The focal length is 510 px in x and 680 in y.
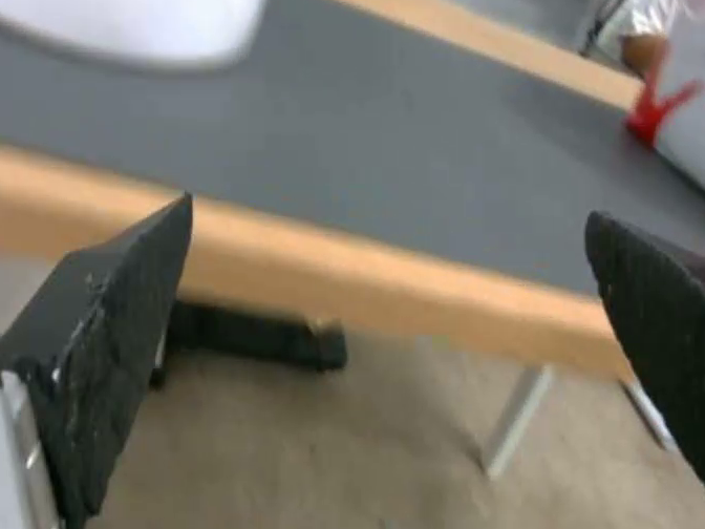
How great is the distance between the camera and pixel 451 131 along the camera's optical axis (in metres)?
0.408

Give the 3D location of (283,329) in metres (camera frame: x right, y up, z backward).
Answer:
(-0.175, -0.121, -1.308)

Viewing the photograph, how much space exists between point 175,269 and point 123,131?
0.540 feet

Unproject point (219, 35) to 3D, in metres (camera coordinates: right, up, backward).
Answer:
(-0.085, 0.110, -0.320)

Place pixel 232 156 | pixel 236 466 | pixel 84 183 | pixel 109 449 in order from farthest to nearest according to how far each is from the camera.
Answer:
pixel 236 466 → pixel 232 156 → pixel 84 183 → pixel 109 449

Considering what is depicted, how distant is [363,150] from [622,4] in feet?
7.464

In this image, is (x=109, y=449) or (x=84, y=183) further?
(x=84, y=183)

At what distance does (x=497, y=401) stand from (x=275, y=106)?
1.288 meters

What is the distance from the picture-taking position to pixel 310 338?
1309 millimetres

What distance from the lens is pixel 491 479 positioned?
1270 mm

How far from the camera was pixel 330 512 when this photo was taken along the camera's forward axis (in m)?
1.076

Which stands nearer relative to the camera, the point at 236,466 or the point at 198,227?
the point at 198,227

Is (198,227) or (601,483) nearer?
(198,227)

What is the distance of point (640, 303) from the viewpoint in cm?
10.7

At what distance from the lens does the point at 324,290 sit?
0.255 m

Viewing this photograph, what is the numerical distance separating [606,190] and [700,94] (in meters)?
0.136

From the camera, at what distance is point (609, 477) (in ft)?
4.677

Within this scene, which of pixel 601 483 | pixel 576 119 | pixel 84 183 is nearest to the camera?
pixel 84 183

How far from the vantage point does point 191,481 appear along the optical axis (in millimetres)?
1022

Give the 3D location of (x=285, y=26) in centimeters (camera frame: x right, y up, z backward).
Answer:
(-6.0, 16.0, -44.8)

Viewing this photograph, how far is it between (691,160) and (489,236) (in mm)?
311

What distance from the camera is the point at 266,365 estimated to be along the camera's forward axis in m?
1.278

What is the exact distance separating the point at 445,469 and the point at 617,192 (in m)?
0.904
